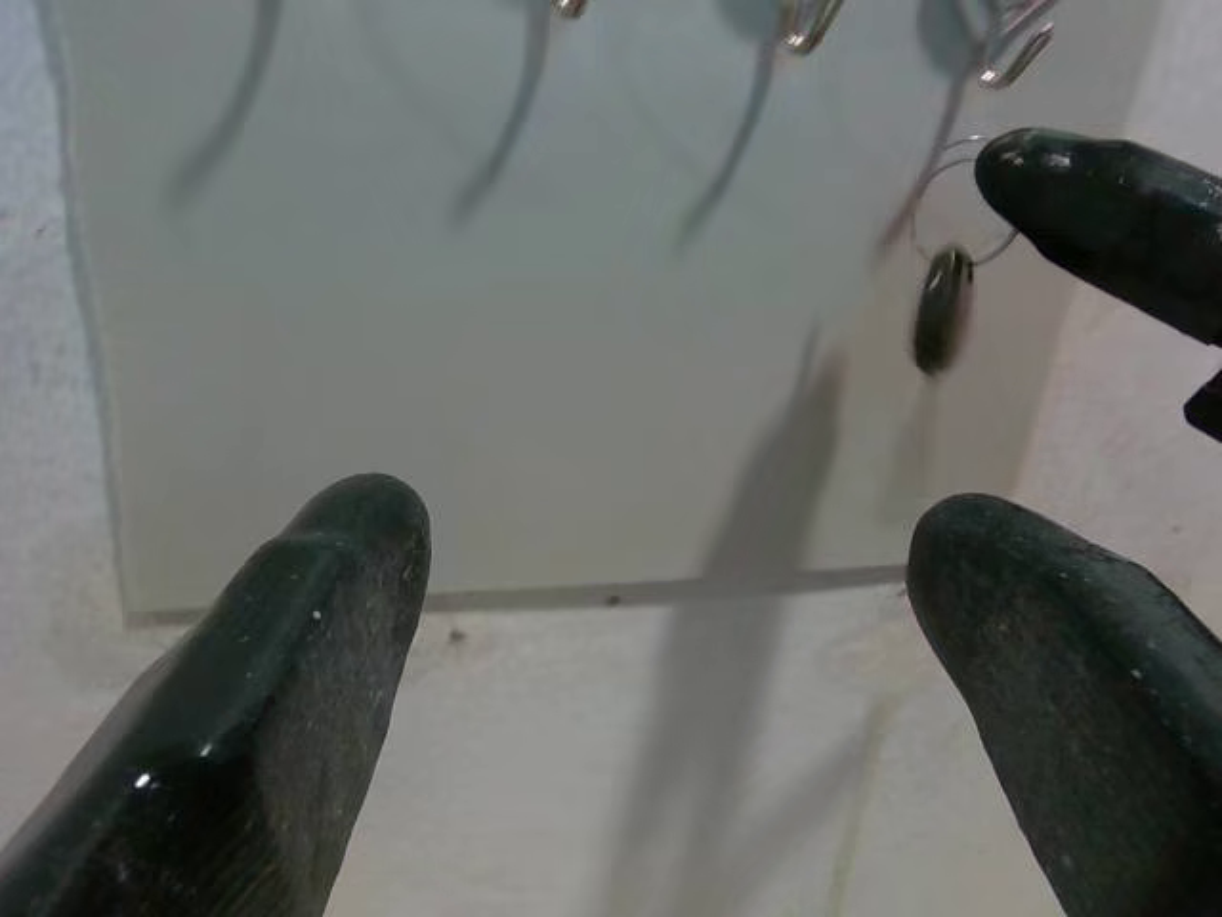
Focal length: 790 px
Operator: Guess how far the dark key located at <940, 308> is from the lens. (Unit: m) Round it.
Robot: ~0.25 m
